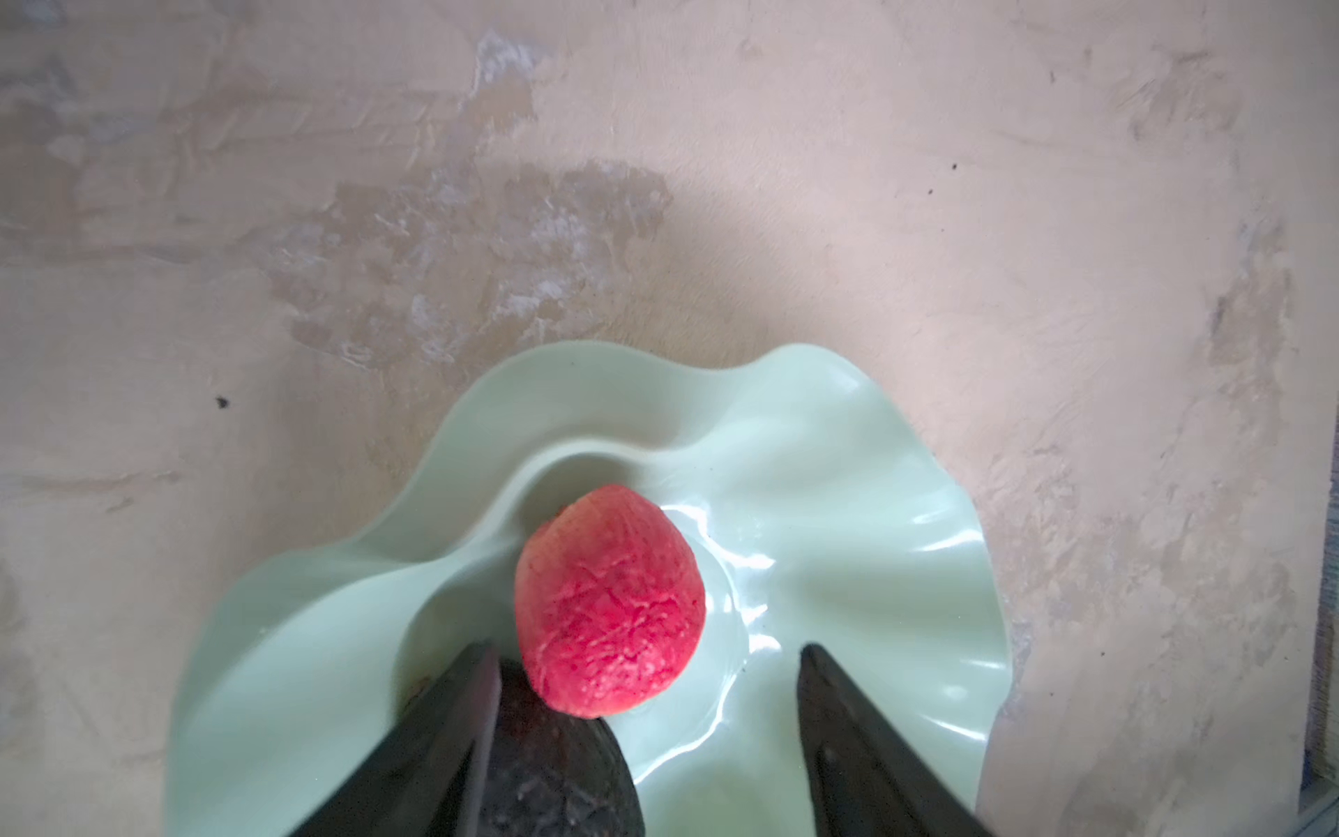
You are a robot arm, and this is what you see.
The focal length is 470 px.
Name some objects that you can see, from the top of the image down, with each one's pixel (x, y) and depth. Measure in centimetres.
pink round fruit: [610, 606], 11.8 cm
dark avocado: [550, 773], 12.5 cm

